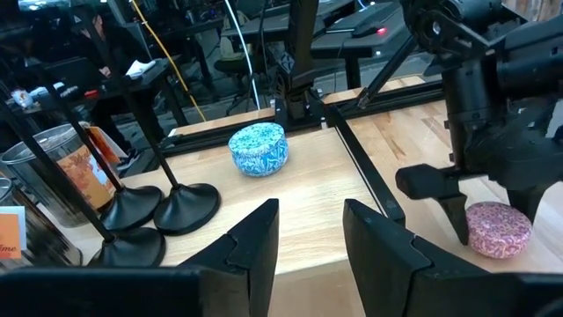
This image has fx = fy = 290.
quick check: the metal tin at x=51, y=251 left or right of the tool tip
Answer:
left
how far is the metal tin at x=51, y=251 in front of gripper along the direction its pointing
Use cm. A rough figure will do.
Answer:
Estimated 10 cm.
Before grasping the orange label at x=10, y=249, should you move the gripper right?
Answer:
no
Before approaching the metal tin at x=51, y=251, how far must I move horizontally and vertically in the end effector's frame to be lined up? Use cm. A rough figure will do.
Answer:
It's 20 cm to the left and 9 cm down.
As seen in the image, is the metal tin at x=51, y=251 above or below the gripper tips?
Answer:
In the image, the metal tin at x=51, y=251 is below the gripper tips.
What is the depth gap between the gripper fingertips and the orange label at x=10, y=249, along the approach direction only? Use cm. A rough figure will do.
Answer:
6 cm.
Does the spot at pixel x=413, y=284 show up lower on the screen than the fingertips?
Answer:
Yes.
